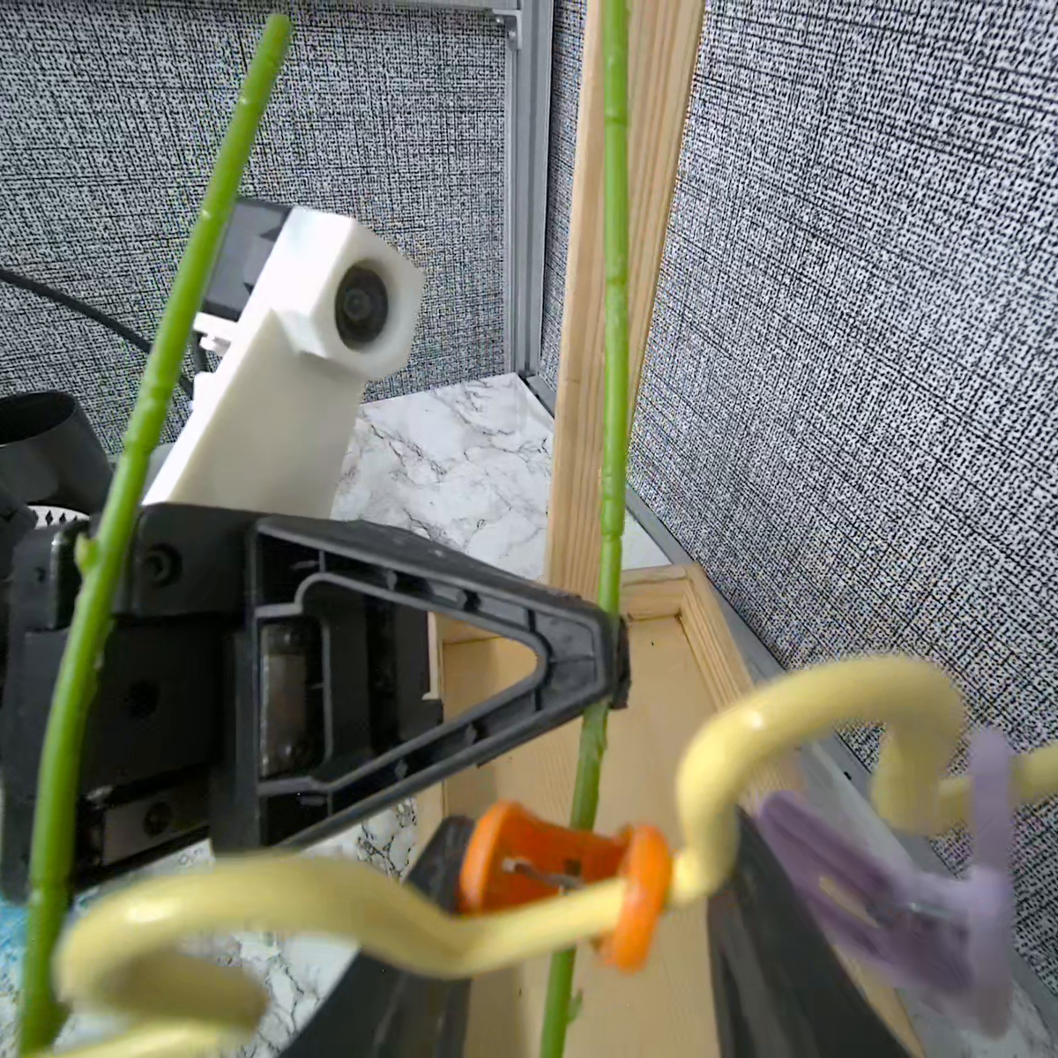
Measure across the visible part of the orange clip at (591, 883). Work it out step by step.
True size ≈ 2.7 cm
Endpoints: (470, 841), (663, 908)
Apparent size = √((663 - 470)² + (908 - 841)²) = 204 px
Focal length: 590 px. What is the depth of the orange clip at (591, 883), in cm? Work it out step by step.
Distance from the camera = focal length · true size / apparent size = 590 · 2.7 / 204 = 7.8 cm
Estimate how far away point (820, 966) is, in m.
0.065
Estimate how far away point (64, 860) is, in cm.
10.1
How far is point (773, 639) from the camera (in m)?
0.533
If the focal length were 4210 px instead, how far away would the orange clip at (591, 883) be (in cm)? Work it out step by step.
Distance from the camera = focal length · true size / apparent size = 4210 · 2.7 / 204 = 55.7 cm
